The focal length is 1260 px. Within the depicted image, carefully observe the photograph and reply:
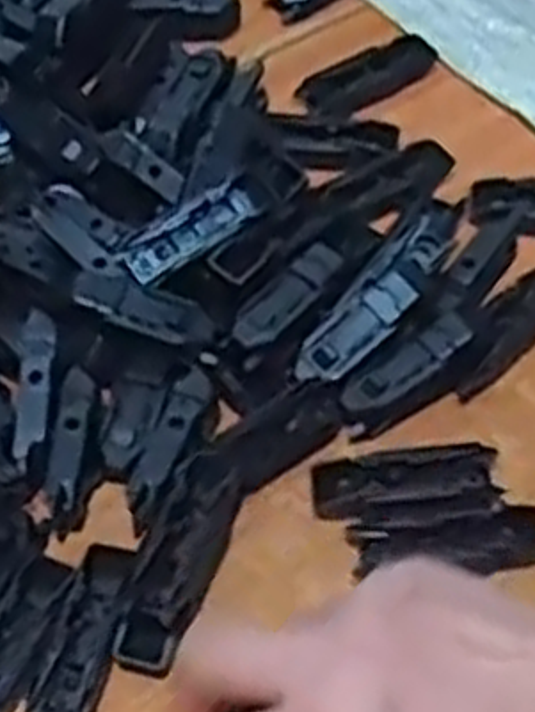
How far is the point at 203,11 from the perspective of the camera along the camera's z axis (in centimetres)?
61.2

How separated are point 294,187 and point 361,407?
10.2cm

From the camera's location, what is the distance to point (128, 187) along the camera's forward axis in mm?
537

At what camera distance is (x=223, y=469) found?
453 millimetres

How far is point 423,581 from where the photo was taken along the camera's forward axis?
34.3cm

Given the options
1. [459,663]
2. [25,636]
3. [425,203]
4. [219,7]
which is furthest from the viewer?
[219,7]

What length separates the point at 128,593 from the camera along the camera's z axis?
42.5cm

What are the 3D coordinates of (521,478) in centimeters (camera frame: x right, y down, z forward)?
(9.3, 4.5, 46.3)

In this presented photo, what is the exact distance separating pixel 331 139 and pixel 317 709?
0.310m

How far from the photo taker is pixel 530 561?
437 millimetres

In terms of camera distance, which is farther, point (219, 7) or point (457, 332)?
point (219, 7)

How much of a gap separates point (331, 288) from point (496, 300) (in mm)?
67

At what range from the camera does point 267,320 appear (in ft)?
1.595

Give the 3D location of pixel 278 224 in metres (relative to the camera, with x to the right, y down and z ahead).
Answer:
(0.004, -0.053, 0.516)

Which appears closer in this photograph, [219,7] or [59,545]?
[59,545]

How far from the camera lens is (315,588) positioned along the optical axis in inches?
17.21

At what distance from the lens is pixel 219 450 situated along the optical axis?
1.505 feet

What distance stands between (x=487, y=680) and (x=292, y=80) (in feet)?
1.155

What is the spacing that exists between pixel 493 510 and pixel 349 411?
6.8 cm

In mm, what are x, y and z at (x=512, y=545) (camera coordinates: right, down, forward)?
(85, 66, 437)

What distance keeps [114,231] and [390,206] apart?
12.0cm

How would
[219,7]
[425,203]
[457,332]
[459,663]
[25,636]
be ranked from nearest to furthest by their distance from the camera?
1. [459,663]
2. [25,636]
3. [457,332]
4. [425,203]
5. [219,7]
